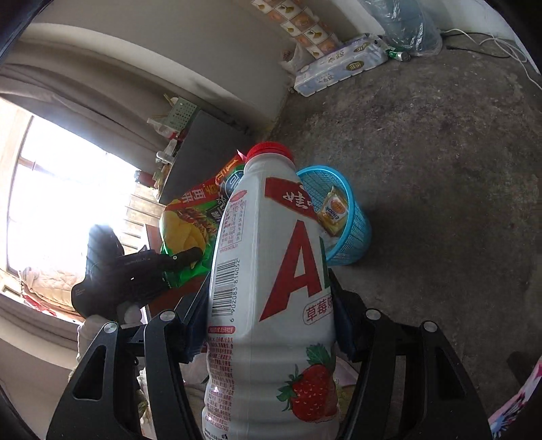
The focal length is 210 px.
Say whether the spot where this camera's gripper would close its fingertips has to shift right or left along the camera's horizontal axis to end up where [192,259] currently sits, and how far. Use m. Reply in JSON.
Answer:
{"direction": "left", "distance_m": 0.104}

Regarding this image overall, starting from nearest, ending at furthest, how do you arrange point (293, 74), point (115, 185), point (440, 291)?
point (440, 291)
point (293, 74)
point (115, 185)

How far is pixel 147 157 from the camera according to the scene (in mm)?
1145

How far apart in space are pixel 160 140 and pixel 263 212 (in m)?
1.373

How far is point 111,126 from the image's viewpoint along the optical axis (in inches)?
36.23

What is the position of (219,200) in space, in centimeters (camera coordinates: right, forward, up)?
(-7.7, 31.9, 3.7)

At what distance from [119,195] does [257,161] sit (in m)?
2.414

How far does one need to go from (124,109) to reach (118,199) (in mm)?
1314

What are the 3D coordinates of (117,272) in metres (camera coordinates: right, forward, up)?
(-0.172, 0.188, -0.056)

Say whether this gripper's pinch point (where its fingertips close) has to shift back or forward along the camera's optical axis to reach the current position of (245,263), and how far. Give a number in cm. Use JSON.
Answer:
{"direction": "back", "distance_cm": 3.9}

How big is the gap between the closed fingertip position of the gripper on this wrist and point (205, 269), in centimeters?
17.9

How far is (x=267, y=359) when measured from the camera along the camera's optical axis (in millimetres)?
64

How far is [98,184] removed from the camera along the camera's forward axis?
1700 mm

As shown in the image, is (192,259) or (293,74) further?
(293,74)

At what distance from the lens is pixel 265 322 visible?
73 millimetres

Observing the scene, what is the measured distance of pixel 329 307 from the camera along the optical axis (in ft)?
0.281

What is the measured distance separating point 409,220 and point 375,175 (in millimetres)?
186

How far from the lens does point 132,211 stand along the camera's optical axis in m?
2.018

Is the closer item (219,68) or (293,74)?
(219,68)

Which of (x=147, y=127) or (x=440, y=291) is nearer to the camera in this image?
(x=440, y=291)

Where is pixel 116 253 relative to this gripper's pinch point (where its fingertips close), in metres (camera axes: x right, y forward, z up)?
(-0.175, 0.061, 0.003)

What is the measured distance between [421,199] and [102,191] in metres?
2.604

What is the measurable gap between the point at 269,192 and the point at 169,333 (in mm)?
84

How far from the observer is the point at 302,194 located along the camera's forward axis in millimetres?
119

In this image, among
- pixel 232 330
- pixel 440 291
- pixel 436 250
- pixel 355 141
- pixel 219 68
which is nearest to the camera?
pixel 232 330

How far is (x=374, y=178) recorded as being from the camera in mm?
582

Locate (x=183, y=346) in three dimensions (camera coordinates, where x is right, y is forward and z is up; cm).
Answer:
(-3.2, 6.4, -4.6)
